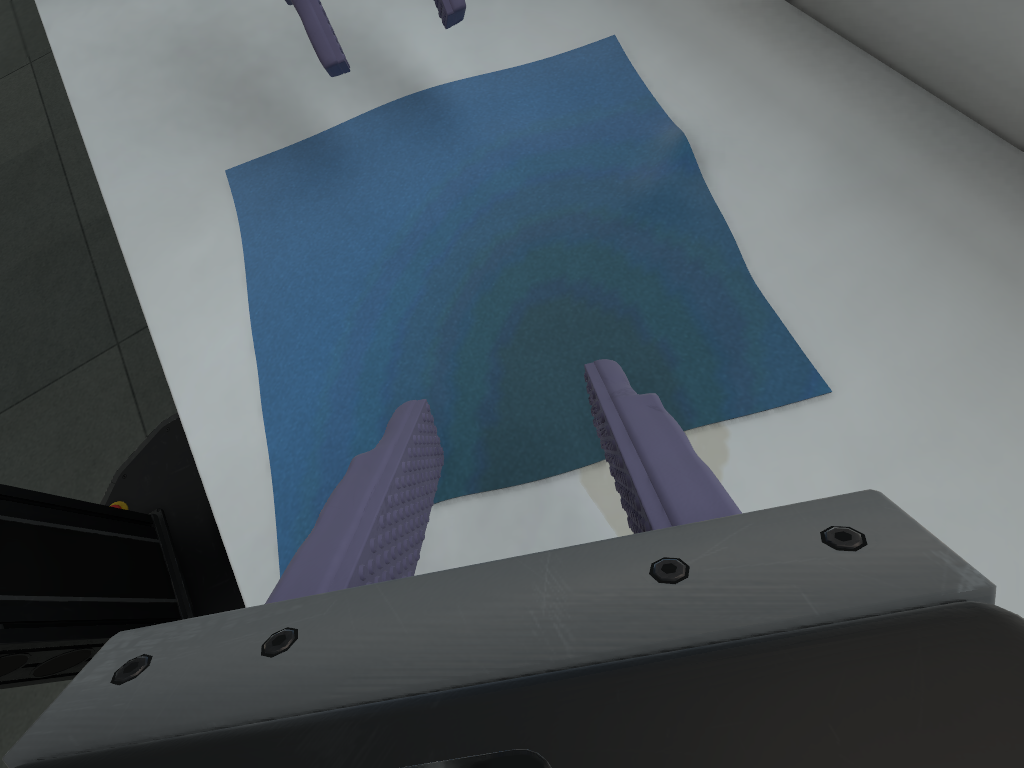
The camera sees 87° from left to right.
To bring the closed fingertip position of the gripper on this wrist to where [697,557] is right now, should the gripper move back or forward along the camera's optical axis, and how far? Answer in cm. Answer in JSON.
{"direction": "back", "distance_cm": 11.9}

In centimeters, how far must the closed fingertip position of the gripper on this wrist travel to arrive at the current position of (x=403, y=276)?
12.5

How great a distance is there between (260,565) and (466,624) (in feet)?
0.659

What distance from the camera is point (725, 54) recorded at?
0.301 meters

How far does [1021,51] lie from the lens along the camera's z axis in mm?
230

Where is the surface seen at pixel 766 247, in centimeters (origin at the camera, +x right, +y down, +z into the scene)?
(11.9, -6.4, 25.1)

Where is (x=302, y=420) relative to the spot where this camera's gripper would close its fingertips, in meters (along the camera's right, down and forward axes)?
(-0.099, 0.007, 0.067)

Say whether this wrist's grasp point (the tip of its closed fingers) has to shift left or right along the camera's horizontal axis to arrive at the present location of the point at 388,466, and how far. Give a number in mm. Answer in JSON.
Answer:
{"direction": "left", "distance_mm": 32}

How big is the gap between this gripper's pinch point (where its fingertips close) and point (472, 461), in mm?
55

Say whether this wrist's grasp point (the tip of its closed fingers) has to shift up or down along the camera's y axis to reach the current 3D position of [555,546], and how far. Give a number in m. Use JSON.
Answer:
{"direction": "down", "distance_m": 0.055}

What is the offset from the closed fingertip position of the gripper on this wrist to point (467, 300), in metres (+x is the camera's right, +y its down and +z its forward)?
(-0.022, -0.051, 0.079)

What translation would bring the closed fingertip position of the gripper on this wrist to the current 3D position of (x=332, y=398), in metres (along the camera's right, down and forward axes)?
(-0.085, -0.003, 0.069)

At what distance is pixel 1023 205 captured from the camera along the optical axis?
0.782 ft

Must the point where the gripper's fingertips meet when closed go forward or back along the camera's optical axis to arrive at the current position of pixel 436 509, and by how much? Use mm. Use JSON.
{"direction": "forward", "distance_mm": 42}

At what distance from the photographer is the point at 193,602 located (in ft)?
2.922

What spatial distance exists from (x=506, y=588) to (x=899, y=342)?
22.9 centimetres

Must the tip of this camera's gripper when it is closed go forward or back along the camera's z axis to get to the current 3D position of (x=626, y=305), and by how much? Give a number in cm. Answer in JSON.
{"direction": "forward", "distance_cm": 6.4}

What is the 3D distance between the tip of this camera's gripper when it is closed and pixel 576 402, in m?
0.057

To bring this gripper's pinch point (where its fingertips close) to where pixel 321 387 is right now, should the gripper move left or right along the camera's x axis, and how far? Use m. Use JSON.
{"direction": "left", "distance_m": 0.092}

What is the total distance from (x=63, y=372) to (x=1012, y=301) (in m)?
1.876
